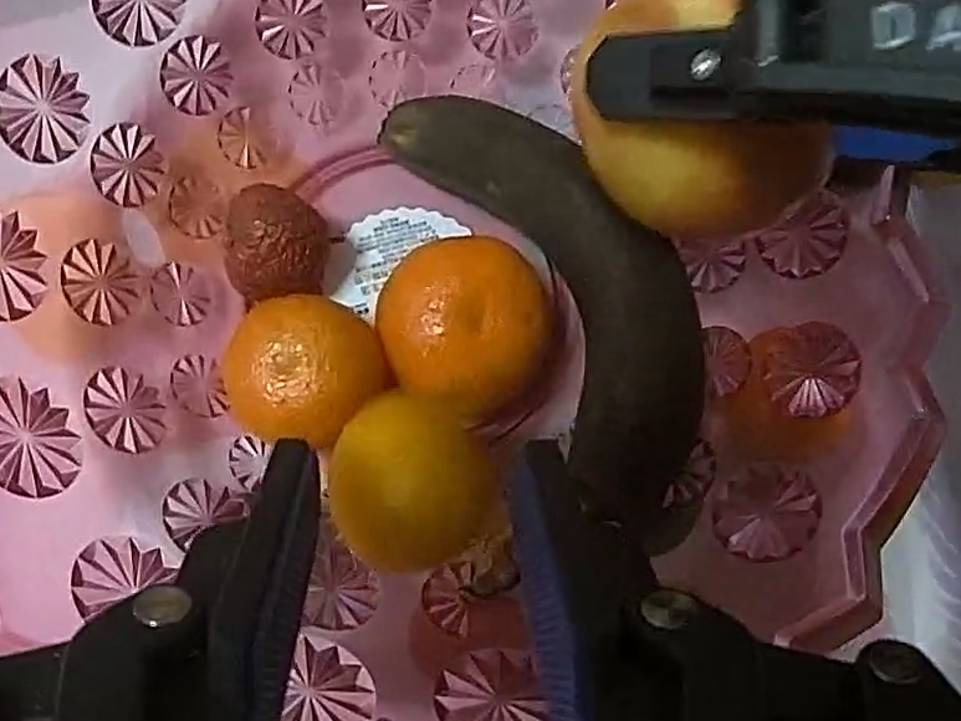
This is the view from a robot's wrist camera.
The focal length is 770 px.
Q1. In OpenGL-style texture coordinates with v = 0 at the bottom of the image, which has the smaller v, the orange at (412,477) or the banana?
A1. the orange

Q2. If I drag the banana straight toward the orange at (412,477), which way does it move in the image, right or left?
A2. left

Q3. Sweeping your gaze from the left side of the picture, which of the banana or the orange at (412,477) would you notice earlier?
A3. the orange

